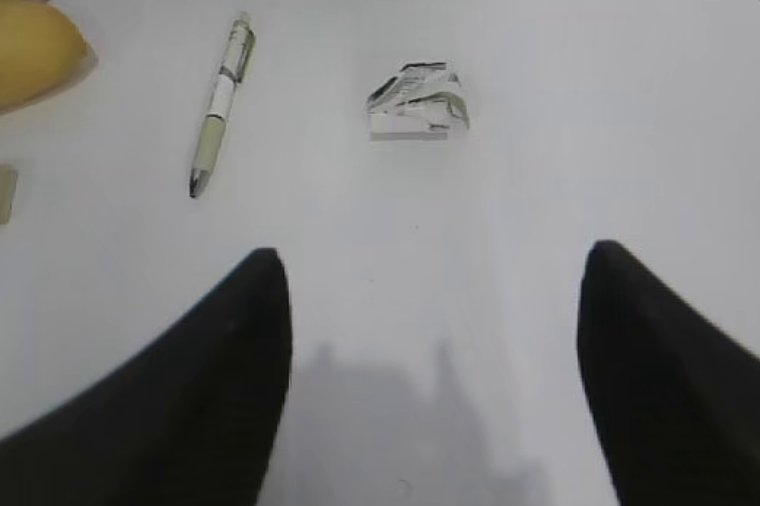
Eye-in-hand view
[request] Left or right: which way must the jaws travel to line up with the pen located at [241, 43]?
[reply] left
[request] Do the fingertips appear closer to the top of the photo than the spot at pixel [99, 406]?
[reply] yes
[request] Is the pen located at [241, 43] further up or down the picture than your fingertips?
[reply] up
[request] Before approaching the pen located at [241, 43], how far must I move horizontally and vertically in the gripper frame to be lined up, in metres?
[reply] 0.120 to the left, then 0.055 down
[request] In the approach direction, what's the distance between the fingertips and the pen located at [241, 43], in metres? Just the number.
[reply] 0.348
